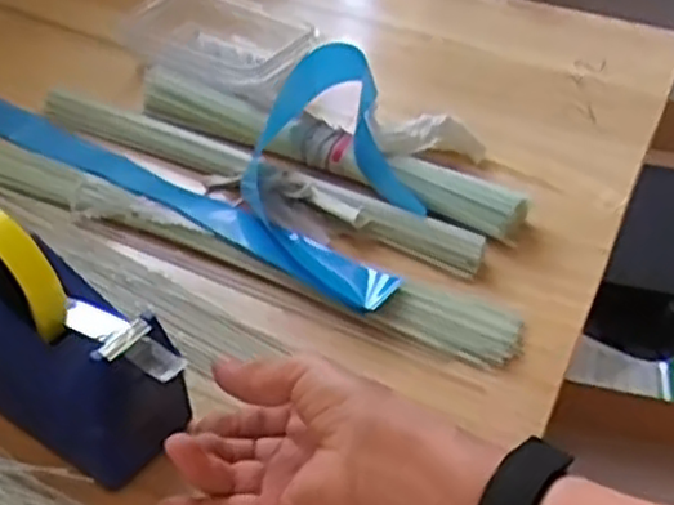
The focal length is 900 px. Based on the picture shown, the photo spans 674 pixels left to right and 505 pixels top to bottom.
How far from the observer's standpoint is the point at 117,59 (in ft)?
3.176

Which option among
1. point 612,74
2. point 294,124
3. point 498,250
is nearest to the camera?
point 498,250

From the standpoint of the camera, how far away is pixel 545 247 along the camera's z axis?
69.3cm

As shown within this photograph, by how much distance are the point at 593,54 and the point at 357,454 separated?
636 millimetres

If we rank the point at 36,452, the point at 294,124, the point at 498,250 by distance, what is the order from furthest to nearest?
1. the point at 294,124
2. the point at 498,250
3. the point at 36,452

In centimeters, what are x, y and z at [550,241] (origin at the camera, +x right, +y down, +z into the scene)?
(16.4, -0.8, 69.9)

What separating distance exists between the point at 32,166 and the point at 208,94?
0.547 feet

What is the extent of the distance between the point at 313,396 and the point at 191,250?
0.844ft

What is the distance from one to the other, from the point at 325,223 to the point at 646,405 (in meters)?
0.657

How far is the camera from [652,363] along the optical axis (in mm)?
1265

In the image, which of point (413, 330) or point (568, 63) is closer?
point (413, 330)

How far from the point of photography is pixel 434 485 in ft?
1.278

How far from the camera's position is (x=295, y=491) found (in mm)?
431

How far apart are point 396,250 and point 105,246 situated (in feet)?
0.719

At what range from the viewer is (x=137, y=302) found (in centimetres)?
62.7

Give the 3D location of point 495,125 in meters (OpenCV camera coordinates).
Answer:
(0.145, -0.117, 0.835)

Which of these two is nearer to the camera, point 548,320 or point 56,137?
point 548,320

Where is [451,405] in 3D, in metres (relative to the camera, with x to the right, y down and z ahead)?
(0.074, 0.099, 0.586)

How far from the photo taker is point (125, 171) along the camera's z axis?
76.0cm

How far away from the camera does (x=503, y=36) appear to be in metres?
0.984

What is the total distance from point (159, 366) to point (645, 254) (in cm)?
99.5

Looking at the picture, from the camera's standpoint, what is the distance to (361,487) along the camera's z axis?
408 mm

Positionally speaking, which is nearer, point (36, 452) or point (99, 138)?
point (36, 452)
